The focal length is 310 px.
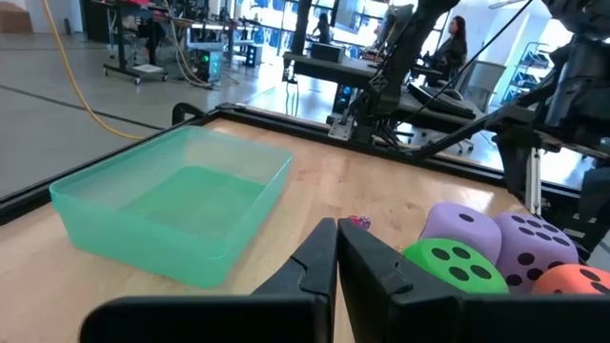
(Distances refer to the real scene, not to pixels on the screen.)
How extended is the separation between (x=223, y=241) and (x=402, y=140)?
94.3cm

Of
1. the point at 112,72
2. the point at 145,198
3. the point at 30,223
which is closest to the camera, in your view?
the point at 30,223

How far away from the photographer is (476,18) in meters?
3.592

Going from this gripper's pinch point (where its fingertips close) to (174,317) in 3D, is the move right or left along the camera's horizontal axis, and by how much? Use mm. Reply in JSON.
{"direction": "left", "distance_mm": 25}

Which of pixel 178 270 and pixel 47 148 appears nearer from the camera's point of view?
pixel 178 270

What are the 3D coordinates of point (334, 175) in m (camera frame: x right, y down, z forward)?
(0.051, 0.001, 0.595)

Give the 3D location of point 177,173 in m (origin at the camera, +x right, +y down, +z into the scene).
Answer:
(-0.206, -0.002, 0.490)

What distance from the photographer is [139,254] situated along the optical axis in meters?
0.301

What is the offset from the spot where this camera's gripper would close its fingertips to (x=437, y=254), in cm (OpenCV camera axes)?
(11.1, 5.5, 17.5)

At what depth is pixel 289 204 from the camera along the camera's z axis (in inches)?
18.45

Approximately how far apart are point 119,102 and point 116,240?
3264 mm

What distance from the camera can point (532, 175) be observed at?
2.170ft

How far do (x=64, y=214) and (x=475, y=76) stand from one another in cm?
447.8

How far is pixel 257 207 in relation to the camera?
14.45 inches

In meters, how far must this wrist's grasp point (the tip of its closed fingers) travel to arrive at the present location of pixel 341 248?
0.017

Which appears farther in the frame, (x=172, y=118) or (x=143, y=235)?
(x=172, y=118)

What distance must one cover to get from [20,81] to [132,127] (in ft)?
5.013

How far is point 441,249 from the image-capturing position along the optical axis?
29.4 cm

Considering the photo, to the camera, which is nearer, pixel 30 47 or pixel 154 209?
pixel 154 209

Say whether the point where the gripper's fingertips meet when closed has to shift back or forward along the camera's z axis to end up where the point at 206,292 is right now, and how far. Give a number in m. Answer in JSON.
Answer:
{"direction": "forward", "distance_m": 0.185}

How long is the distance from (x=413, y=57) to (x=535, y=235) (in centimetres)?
42.1

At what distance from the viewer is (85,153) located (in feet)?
6.656

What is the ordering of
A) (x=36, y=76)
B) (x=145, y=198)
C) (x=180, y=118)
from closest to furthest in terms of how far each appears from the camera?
(x=145, y=198) → (x=180, y=118) → (x=36, y=76)

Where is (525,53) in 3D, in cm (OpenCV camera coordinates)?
(276.4, -153.5, 386.4)

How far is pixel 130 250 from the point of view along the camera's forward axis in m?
0.301

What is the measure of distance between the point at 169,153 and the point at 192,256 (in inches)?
9.29

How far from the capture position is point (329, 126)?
821 millimetres
